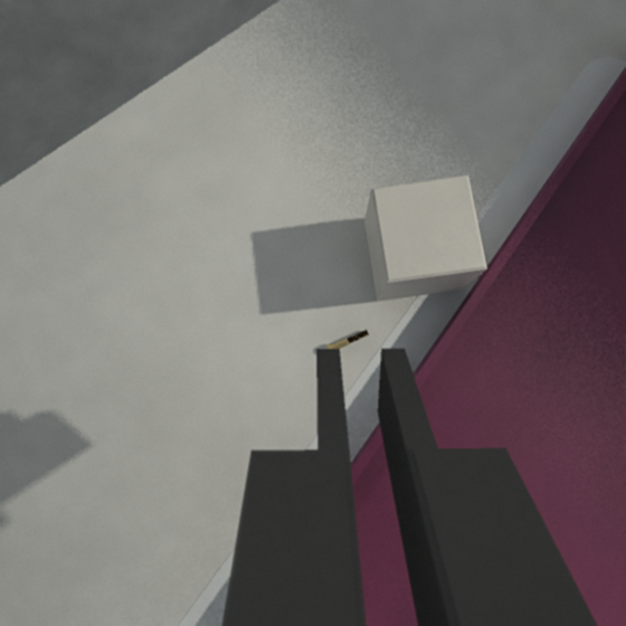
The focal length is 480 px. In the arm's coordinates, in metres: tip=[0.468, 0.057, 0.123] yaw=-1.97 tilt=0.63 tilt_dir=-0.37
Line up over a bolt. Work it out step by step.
Bolt: pixel (349, 340)
Going straight down, the gripper lands at: (346, 384)
Error right in the image ~ 0.001 m
Error up in the image ~ 0.018 m
Image right, in the arm's axes = (cos(yaw), sin(yaw)) = (cos(-1.97), sin(-1.97)) = (-0.389, -0.921)
Image up, in the arm's axes = (-sin(yaw), cos(yaw)) = (0.921, -0.389)
Move = error right * image right + error up * image up = 0.001 * (-0.389, -0.921) + 0.018 * (0.921, -0.389) = (0.016, -0.008) m
Target = tip + move = (0.468, 0.057) + (0.016, -0.008) = (0.484, 0.049) m
Distance to move = sqrt(0.016**2 + (-0.008)**2) = 0.018 m
Lined up already (within 0.02 m)? 0.018 < 0.02, so yes
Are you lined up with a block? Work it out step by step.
Block: pixel (423, 237)
Going straight down, the gripper lands at: (346, 384)
Error right in the image ~ 0.027 m
Error up in the image ~ 0.050 m
Image right, in the arm's axes = (cos(yaw), sin(yaw)) = (cos(-1.97), sin(-1.97)) = (-0.389, -0.921)
Image up, in the arm's axes = (-sin(yaw), cos(yaw)) = (0.921, -0.389)
Move = error right * image right + error up * image up = 0.027 * (-0.389, -0.921) + 0.050 * (0.921, -0.389) = (0.036, -0.044) m
Target = tip + move = (0.468, 0.057) + (0.036, -0.044) = (0.504, 0.013) m
Distance to move = sqrt(0.036**2 + (-0.044)**2) = 0.057 m
Lined up (within 0.02 m)? 0.057 >= 0.02, so no
